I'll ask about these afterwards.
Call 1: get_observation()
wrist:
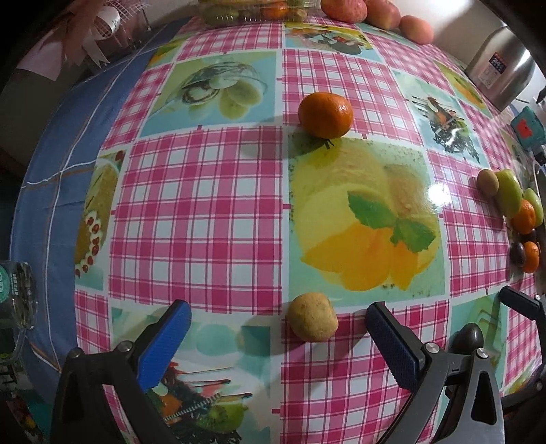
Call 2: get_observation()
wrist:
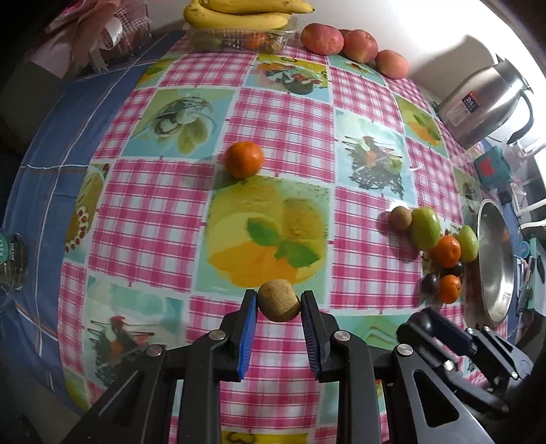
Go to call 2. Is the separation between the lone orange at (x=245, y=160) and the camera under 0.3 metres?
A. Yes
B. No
A
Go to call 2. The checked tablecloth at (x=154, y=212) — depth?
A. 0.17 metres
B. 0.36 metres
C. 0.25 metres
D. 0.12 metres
A
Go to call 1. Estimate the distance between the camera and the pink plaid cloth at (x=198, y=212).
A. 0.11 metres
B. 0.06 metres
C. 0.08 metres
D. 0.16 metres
A
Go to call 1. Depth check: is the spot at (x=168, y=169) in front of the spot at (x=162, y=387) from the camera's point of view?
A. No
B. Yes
A
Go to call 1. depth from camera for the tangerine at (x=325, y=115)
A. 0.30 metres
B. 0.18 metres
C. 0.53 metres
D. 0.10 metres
D
